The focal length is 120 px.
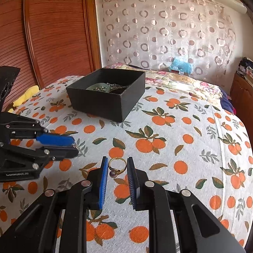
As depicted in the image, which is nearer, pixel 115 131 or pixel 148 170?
pixel 148 170

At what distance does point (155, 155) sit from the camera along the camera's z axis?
0.533ft

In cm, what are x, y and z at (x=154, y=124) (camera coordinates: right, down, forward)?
(4.8, -0.3, 20.7)

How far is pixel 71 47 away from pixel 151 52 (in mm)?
1328

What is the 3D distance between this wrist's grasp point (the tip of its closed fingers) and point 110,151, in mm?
45

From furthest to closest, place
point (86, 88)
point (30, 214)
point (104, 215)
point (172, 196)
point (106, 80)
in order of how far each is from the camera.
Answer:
point (106, 80) > point (86, 88) > point (104, 215) > point (172, 196) > point (30, 214)

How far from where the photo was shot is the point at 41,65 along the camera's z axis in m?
0.69

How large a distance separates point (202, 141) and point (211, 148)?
0.02m

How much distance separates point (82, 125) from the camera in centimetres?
21.2

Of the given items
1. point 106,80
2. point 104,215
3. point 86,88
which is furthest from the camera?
point 106,80

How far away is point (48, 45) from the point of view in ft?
2.17

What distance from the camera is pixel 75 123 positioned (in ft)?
0.71

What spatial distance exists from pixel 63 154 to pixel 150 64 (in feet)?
6.92

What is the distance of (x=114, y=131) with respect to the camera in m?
0.20

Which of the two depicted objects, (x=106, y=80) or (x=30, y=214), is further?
(x=106, y=80)

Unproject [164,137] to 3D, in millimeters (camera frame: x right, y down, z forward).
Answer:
(62, 17, 185)

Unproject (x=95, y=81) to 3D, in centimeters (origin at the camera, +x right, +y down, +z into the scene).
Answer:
(-7.8, -11.8, 28.9)

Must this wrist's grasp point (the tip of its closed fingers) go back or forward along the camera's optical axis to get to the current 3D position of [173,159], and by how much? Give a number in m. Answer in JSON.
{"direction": "forward", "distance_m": 0.028}

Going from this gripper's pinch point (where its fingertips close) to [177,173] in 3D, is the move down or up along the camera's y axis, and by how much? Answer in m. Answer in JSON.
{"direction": "down", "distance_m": 0.020}

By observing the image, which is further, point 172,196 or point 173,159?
point 173,159

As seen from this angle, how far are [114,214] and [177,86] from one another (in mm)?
1118

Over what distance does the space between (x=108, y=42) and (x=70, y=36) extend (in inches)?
48.84

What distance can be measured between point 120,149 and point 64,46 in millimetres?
1156

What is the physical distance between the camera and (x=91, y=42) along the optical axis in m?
1.09

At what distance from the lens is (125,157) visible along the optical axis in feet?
0.53

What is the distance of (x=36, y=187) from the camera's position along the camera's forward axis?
0.391ft

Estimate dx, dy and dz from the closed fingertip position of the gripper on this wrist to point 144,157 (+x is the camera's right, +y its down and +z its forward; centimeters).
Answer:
(3.4, 0.1, 3.3)
